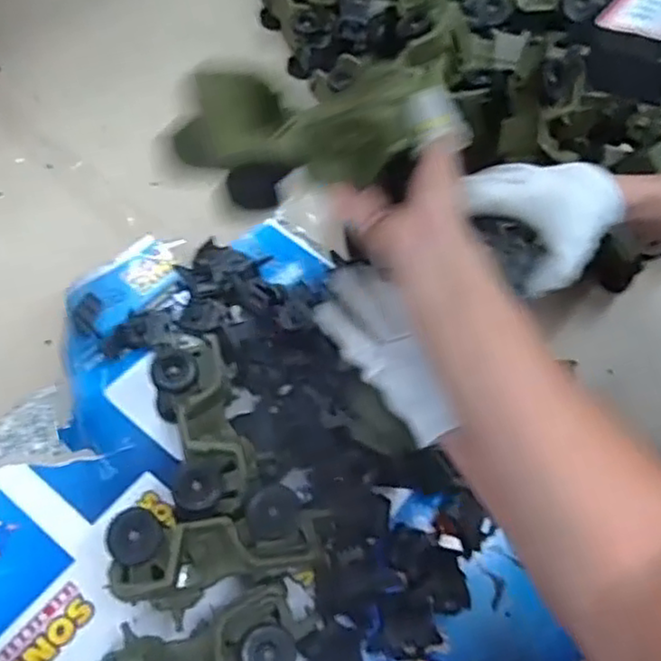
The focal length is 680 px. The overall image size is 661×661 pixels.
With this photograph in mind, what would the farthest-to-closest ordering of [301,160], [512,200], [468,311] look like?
[512,200] → [301,160] → [468,311]

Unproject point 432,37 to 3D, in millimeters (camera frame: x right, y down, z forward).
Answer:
(117, -334, 778)

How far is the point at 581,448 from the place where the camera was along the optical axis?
341mm

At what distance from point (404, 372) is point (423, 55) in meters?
0.469

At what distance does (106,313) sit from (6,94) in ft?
1.202

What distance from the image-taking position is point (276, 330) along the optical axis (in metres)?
0.708

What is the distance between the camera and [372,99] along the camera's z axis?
439 millimetres

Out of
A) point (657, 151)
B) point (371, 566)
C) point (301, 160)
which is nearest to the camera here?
point (301, 160)

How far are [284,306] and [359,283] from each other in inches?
8.19

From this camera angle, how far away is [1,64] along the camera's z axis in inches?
34.98

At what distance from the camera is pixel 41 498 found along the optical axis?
0.622 metres

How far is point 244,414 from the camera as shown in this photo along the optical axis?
0.701m

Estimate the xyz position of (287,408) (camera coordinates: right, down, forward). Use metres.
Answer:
(-0.043, 0.079, 0.691)

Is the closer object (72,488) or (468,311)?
(468,311)

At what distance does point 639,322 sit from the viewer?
0.839 metres

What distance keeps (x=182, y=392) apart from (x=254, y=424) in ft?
0.299

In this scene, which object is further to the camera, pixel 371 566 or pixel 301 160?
pixel 371 566

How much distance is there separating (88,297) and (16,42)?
0.448 metres

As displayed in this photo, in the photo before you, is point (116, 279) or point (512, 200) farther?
point (116, 279)

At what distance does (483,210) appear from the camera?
52.6 cm

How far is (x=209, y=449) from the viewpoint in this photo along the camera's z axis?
602 mm

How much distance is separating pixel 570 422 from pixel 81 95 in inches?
31.05

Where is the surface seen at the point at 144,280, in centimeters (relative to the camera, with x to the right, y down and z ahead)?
(-20.3, -5.5, 74.7)
